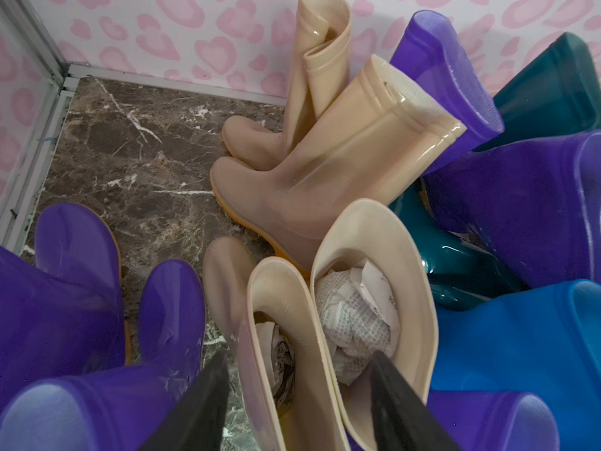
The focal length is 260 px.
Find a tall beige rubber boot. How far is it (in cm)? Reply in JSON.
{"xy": [383, 130], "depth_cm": 28.4}
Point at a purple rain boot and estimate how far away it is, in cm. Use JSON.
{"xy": [430, 58], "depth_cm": 29.7}
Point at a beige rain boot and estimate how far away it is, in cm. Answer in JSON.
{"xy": [368, 232], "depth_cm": 22.0}
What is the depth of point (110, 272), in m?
0.344
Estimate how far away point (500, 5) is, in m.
0.424
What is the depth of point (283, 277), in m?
0.175
